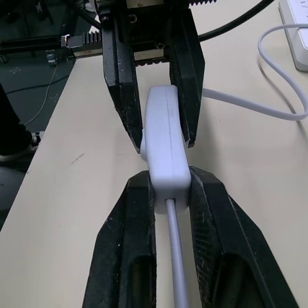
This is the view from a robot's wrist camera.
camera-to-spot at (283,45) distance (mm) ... 320
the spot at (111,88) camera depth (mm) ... 121
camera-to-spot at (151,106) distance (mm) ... 108
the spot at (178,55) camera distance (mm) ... 124
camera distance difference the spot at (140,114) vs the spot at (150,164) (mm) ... 32
